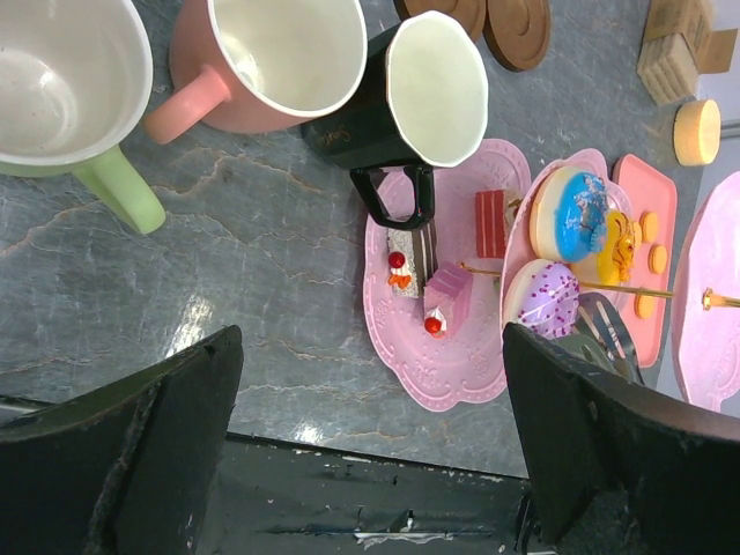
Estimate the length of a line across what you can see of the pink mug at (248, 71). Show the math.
Physical span: about 10.1 cm
Edge pixels: (171, 71), (363, 71)
Span in the image = 363 - 171 = 192 px
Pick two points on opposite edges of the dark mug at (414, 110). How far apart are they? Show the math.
Physical span: about 11.4 cm
Edge pixels: (355, 186), (471, 40)
Span in the image = sqrt((471 - 355)^2 + (186 - 40)^2) = 186 px
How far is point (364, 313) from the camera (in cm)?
34.5
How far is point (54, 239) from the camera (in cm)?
24.0
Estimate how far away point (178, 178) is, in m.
0.276
